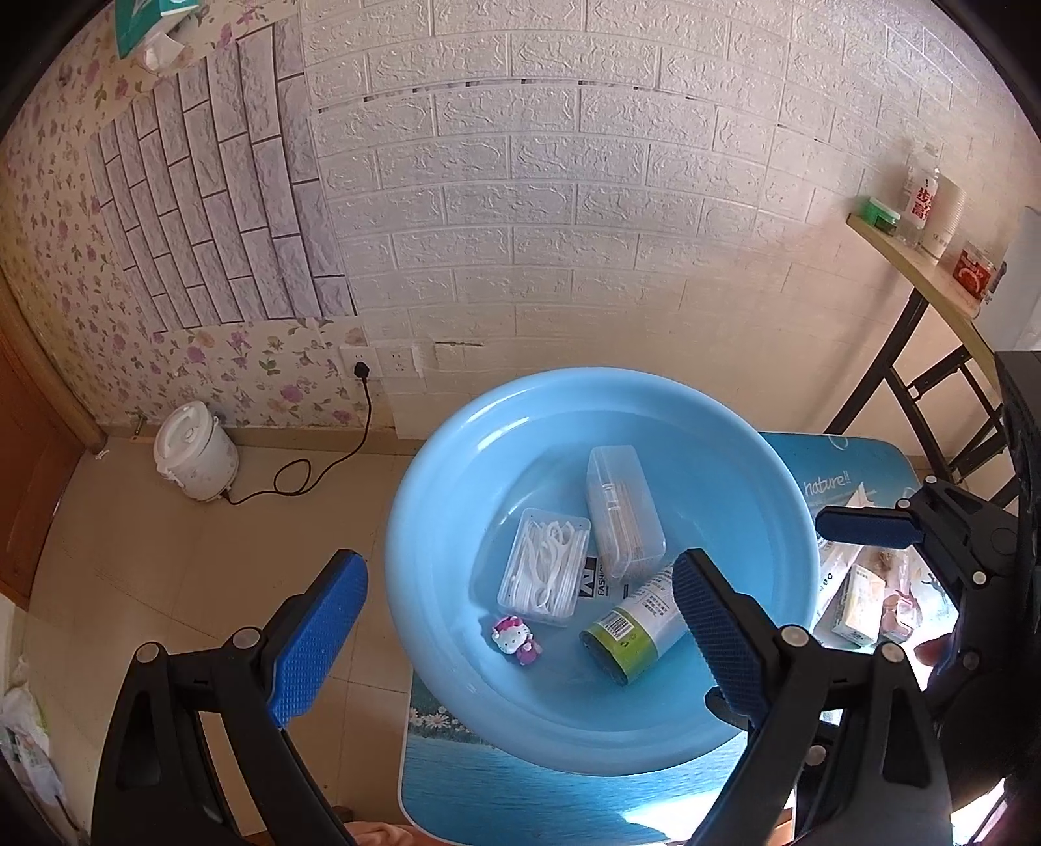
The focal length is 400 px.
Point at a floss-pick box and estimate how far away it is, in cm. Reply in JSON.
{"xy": [545, 568], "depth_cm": 26.4}
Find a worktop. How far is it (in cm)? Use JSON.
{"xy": [534, 781], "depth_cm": 18.6}
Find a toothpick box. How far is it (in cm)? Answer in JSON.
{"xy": [623, 511], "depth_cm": 24.7}
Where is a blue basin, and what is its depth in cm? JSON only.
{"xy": [456, 651], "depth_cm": 17.6}
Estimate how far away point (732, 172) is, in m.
0.435
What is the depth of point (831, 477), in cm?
33.2
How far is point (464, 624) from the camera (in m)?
0.236
